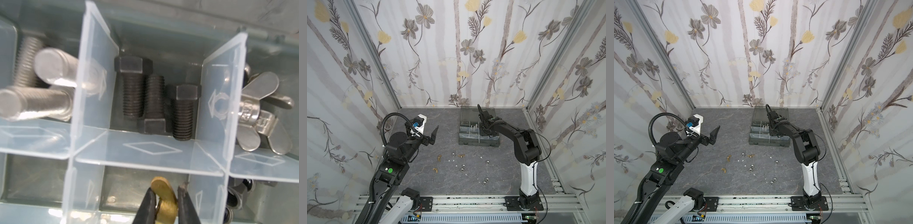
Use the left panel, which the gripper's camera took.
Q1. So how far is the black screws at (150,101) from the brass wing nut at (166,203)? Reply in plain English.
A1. They're about 6.2 centimeters apart.

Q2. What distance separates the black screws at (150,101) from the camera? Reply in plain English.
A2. The camera is 10.6 centimeters from the black screws at (150,101).

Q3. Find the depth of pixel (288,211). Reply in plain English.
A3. The depth is 10.2 centimeters.

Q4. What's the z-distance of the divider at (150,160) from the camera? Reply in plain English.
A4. Somewhere near 7.5 centimeters.

